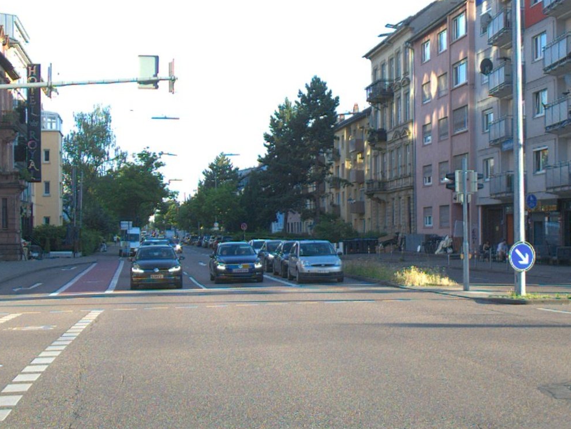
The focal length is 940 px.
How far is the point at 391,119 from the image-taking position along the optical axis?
7563cm

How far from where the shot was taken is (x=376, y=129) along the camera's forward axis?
79.2 m

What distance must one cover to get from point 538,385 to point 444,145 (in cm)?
5427

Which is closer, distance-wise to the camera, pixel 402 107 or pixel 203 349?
pixel 203 349

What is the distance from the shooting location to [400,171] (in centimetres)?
7291

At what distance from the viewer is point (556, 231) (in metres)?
46.7

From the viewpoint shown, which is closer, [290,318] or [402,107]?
[290,318]

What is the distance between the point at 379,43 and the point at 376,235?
16.0 meters

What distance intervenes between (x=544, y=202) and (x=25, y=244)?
37184 mm

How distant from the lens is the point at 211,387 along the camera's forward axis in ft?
28.4

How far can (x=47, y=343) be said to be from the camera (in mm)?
12232

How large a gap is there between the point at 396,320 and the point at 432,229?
172 feet

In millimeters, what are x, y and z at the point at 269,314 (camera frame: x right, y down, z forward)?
(-266, 1607, 15839)

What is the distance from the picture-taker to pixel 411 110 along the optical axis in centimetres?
7058

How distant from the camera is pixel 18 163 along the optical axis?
74.6 metres

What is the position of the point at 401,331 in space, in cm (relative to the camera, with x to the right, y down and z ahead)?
(156, 151, 1260)

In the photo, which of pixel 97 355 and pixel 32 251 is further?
pixel 32 251

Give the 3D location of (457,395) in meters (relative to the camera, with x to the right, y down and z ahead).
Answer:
(1.49, 1.49, 8.07)

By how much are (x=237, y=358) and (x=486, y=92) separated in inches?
1805

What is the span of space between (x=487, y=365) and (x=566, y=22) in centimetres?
3971

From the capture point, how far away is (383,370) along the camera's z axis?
9420 mm

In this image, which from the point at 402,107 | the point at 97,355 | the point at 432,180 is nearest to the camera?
the point at 97,355

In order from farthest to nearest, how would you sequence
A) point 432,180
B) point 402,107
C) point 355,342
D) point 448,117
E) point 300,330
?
point 402,107 → point 432,180 → point 448,117 → point 300,330 → point 355,342
